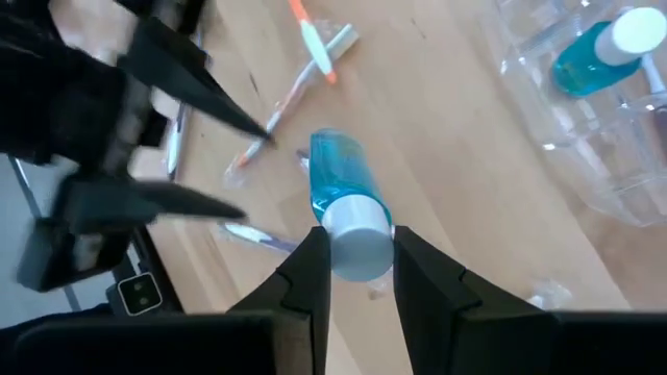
> Which way is the toothbrush @ 314,42, left or right of the gripper jaws?
Left.
> How far must I translate sideways so my jaws align with the bottle @ 600,58 (meters)?
Right 0.141 meters.
> How far do I shift left or right to line up with the white cap @ 355,223 (meters)?
Left 0.004 meters.
> remaining TCP advance to the toothbrush @ 314,42 (meters)?
0.237 meters.
